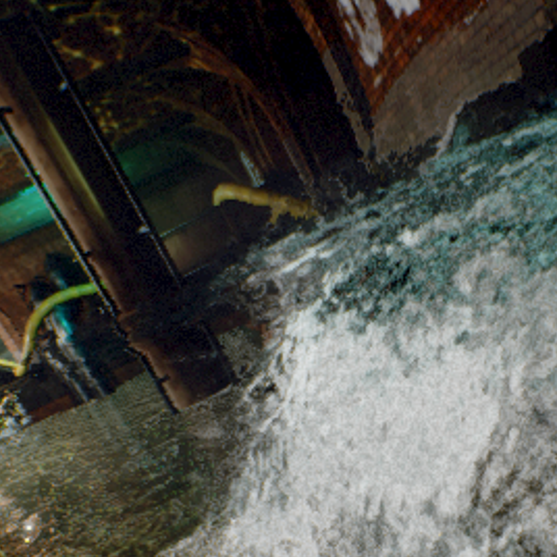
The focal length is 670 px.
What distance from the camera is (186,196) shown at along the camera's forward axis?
28.5 meters

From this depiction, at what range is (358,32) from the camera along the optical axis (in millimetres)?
8336

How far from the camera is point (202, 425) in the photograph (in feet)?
36.6

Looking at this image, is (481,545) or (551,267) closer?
(551,267)

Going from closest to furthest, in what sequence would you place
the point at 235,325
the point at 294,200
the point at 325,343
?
the point at 325,343 → the point at 294,200 → the point at 235,325

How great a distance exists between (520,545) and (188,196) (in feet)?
87.6

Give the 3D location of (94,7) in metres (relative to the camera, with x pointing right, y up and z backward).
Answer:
(-2.60, 3.88, -12.00)

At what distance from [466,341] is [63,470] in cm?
2571

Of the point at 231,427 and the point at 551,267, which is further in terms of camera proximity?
the point at 231,427

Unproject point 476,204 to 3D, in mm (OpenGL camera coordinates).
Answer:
(1002, 353, -3359)

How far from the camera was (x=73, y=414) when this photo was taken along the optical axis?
25.7 metres

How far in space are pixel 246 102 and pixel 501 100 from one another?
1263 centimetres

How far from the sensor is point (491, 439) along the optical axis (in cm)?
238

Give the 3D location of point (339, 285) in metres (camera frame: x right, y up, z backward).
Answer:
(0.30, -0.05, -3.17)

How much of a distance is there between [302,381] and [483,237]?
19.4 feet

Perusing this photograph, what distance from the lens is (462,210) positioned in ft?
11.0

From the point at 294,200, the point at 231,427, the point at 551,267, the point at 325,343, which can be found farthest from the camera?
the point at 294,200

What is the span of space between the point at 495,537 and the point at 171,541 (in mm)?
17136

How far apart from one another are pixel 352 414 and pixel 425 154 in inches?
128

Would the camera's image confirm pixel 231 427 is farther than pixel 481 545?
Yes

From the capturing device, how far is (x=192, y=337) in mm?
11202

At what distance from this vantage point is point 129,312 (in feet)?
36.3

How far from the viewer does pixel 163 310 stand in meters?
11.0
